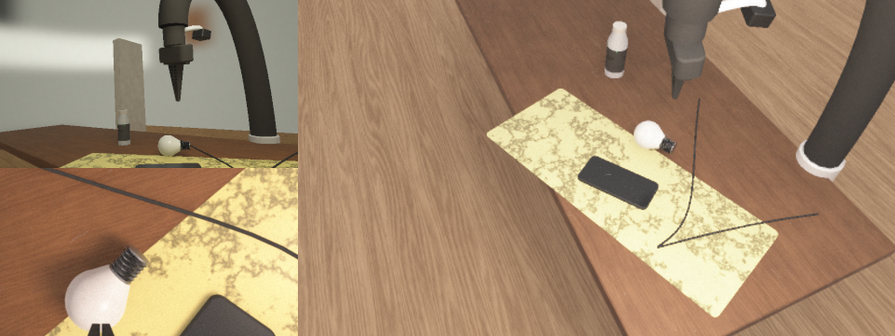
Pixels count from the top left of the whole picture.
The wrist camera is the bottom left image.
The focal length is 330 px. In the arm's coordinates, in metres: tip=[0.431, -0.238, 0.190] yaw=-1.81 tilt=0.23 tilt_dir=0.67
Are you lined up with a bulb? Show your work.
Bulb: pixel (104, 290)
Where the gripper would land: (123, 279)
Error right in the picture ≈ -0.015 m
Error up in the picture ≈ -0.007 m
Picture right, in the arm's axes = (cos(yaw), sin(yaw)) = (cos(-1.81), sin(-1.81)) = (-0.237, -0.972)
Picture up, in the arm's axes = (-sin(yaw), cos(yaw)) = (0.972, -0.237)
Move = error right · picture right + error up · picture up = -0.015 · (-0.237, -0.972) + (-0.007) · (0.972, -0.237) = (-0.003, 0.016) m
New position = tip + move = (0.431, -0.238) + (-0.003, 0.016) = (0.428, -0.222) m
Distance to move = √((-0.003)² + 0.016²) = 0.016 m
Lined up (within 0.02 m)? 0.016 < 0.02, so yes
